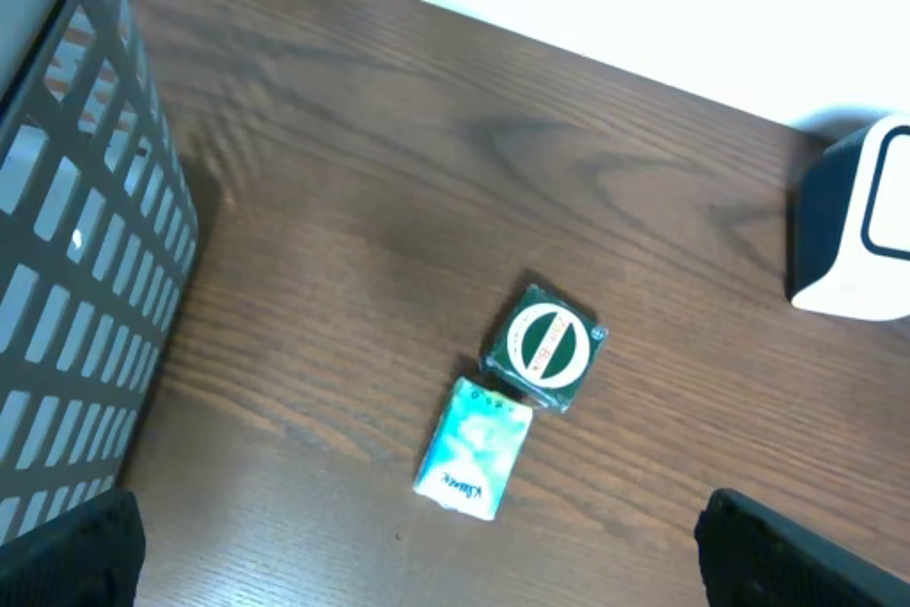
in this photo, which way does the teal pack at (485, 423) have to slide to end up at the white barcode scanner: right or left? Right
Which vertical direction in the image is the white barcode scanner from the teal pack? Answer up or down. Up
So if the arm pushes the gripper 300 mm forward, do the fingertips end up past the teal pack or not? (Y/N) Y
